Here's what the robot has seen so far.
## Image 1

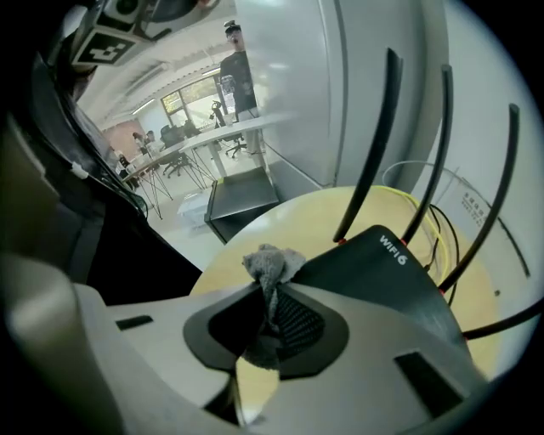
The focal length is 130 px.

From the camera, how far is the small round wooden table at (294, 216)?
9.2 inches
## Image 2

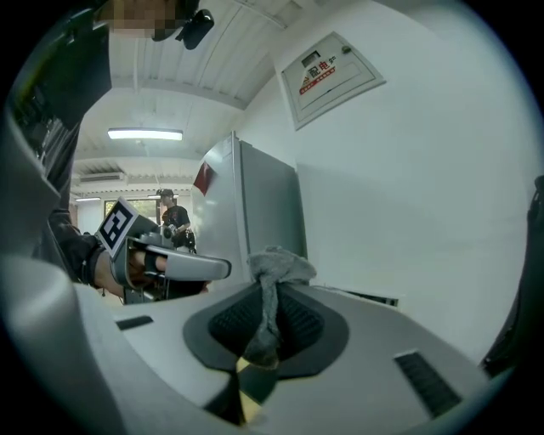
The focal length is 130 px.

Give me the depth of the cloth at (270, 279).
3.9 inches
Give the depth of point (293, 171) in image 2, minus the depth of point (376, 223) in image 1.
28.5 inches
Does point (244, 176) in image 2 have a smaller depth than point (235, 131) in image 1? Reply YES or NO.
YES
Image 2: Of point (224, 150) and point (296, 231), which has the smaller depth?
point (224, 150)
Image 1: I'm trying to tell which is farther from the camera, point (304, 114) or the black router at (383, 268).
point (304, 114)
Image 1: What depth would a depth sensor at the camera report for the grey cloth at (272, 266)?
4.0 inches
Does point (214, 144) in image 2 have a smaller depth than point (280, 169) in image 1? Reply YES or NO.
NO
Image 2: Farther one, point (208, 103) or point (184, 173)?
point (184, 173)
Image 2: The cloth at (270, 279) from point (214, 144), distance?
128.8 inches
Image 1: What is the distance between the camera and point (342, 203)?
9.3 inches
